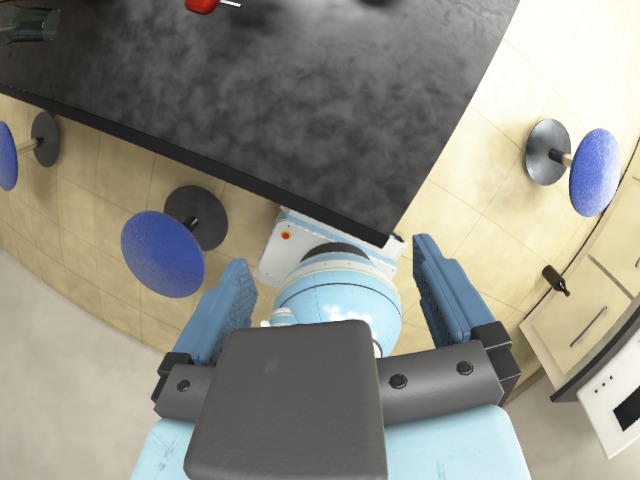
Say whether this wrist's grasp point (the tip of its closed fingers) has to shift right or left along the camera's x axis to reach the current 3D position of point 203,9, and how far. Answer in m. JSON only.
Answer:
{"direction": "left", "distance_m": 0.163}

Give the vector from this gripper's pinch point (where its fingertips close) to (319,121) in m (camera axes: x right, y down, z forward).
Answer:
(-0.007, -0.221, 0.292)

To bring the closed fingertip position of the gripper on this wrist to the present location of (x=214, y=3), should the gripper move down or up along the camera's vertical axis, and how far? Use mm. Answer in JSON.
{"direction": "up", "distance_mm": 337}

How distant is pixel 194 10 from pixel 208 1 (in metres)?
0.024

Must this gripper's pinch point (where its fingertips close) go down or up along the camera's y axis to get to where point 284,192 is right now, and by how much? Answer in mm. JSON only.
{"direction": "up", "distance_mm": 105}

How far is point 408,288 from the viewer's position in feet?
5.439

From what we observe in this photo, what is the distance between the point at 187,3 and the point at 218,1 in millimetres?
44

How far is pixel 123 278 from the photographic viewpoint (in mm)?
1707

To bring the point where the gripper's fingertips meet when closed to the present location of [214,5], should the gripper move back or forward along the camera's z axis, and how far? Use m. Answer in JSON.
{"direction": "forward", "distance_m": 0.104}

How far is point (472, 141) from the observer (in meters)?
1.201

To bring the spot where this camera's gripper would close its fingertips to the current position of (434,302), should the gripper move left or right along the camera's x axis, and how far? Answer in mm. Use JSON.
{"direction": "right", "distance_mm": 45}

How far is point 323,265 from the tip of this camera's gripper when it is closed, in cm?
81.4

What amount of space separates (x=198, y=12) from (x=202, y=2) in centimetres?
2.5

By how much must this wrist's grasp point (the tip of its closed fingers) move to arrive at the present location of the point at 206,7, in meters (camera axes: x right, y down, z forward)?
(-0.158, -0.328, 0.097)

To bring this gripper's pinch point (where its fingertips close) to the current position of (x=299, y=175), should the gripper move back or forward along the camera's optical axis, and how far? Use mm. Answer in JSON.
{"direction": "forward", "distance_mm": 341}

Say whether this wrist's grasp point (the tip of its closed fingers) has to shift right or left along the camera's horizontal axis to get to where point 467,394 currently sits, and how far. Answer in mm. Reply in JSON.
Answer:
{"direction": "right", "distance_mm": 29}

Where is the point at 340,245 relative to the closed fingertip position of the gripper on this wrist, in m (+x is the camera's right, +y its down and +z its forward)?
(0.086, 0.009, 1.080)

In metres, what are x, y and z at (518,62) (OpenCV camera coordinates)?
(1.033, -0.923, 0.959)

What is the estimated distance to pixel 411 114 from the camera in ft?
1.429

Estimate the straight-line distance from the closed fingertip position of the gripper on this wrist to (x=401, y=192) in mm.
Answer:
397
